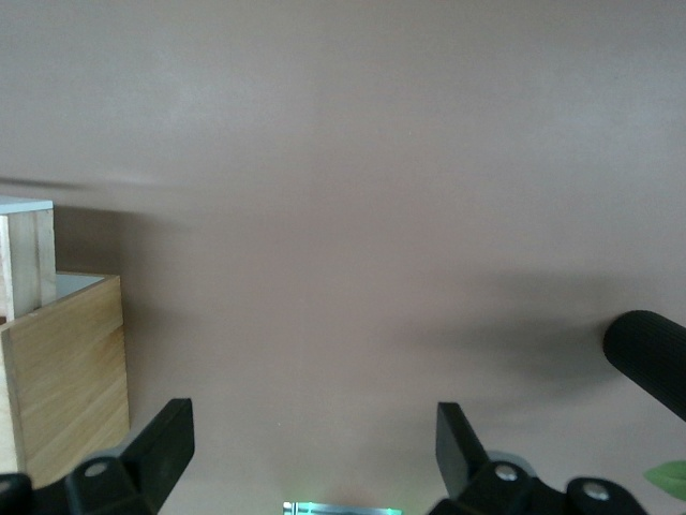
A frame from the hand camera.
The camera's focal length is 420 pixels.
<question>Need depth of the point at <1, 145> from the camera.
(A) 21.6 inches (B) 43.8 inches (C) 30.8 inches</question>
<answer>A</answer>
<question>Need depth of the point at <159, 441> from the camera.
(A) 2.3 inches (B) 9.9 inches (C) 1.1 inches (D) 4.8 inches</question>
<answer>D</answer>
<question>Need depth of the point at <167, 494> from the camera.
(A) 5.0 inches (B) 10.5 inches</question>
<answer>A</answer>
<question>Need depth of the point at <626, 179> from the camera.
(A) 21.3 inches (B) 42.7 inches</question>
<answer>A</answer>
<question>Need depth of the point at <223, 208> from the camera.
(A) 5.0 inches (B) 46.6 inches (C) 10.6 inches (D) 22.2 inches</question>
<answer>D</answer>
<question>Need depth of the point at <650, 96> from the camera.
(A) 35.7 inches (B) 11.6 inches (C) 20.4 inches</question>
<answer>C</answer>
